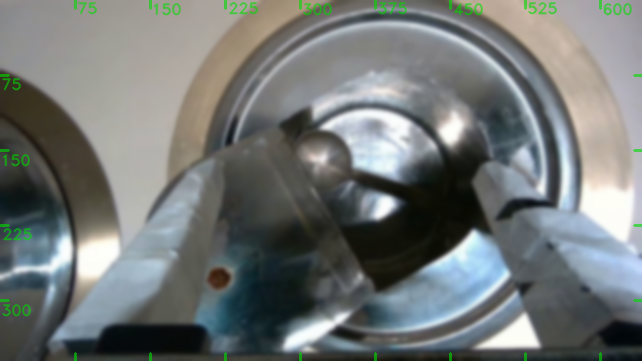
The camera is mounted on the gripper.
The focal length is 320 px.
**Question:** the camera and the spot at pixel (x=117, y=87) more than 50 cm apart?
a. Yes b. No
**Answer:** b.

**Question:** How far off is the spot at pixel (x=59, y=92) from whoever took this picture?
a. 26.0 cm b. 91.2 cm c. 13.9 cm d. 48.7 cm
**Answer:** a.

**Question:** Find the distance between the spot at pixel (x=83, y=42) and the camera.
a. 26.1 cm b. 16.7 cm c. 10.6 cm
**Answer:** a.

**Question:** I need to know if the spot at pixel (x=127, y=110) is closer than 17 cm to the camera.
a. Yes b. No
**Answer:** b.

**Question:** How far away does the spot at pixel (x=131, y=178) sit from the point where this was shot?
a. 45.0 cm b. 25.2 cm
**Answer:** b.

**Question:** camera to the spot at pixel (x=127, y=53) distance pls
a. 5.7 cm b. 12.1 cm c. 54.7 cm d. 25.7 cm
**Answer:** d.

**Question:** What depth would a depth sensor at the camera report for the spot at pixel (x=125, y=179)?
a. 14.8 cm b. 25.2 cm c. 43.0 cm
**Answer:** b.

